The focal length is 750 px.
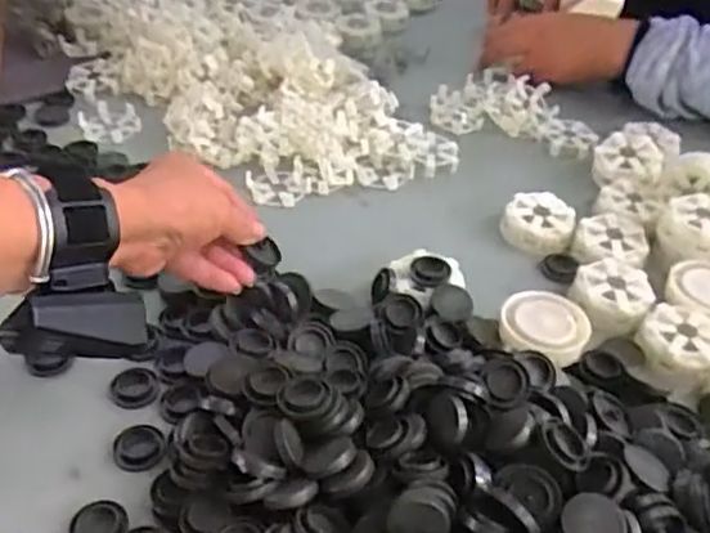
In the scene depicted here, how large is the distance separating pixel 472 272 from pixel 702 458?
255 millimetres

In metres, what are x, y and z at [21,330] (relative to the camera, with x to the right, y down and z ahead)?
(-0.161, 0.031, 0.362)

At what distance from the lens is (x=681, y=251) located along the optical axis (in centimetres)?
63.2

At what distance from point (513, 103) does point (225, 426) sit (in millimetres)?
510

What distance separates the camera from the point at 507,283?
2.134 ft

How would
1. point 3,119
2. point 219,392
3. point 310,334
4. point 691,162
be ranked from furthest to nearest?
point 3,119, point 691,162, point 310,334, point 219,392

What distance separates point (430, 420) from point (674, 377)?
205 mm

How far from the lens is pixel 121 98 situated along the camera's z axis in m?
0.796

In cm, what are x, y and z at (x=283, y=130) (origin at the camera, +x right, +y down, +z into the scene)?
(-7.0, -13.3, 73.7)

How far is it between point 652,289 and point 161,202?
396 millimetres

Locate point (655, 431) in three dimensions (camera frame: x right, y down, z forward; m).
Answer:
(0.187, 0.103, 0.468)

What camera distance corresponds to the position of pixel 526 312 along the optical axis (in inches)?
21.77

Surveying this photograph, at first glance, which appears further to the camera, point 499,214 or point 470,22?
point 470,22

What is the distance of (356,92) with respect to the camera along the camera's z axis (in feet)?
2.551

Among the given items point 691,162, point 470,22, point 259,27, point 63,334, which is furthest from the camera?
point 470,22

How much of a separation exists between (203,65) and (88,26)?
0.799 ft

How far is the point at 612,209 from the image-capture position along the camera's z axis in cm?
68.7

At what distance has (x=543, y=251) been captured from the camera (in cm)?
65.8

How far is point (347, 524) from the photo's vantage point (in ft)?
1.373

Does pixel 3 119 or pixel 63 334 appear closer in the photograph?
pixel 63 334

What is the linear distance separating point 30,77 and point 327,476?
26.92 inches

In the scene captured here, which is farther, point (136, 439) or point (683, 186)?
point (683, 186)

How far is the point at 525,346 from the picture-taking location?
529 mm
